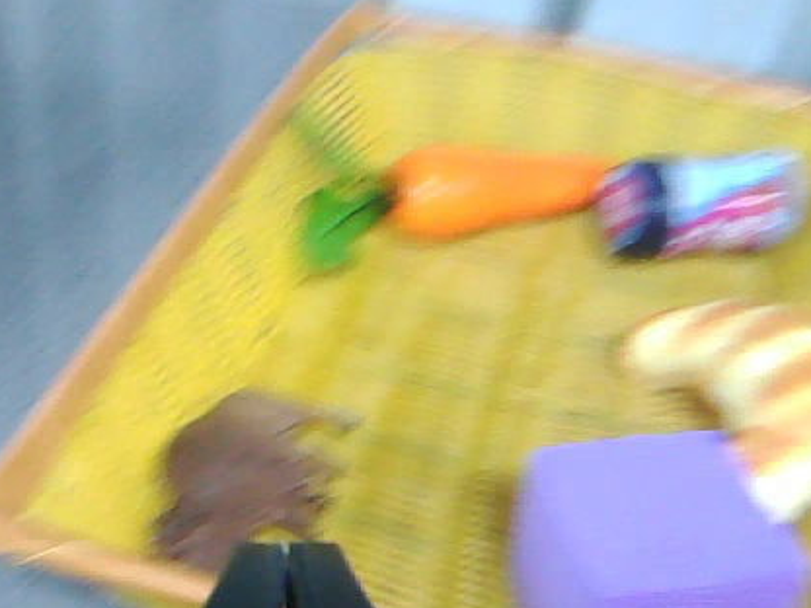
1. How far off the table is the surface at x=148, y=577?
8.1 cm.
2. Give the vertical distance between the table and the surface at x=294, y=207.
3.1 cm.
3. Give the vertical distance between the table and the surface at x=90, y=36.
0.0 cm.
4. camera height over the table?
28.6 cm.
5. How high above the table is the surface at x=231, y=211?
5.7 cm.
